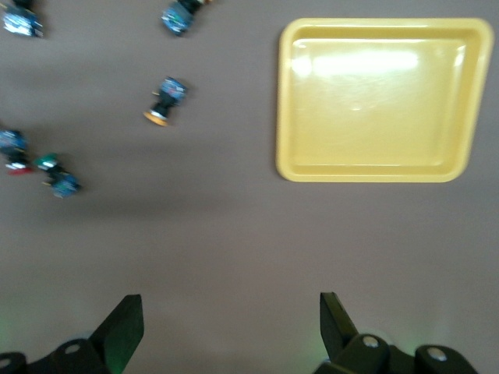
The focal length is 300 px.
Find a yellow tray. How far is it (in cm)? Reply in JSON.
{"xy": [380, 95], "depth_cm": 51.9}
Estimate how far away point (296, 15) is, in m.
0.486
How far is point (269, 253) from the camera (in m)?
0.608
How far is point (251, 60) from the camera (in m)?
0.506
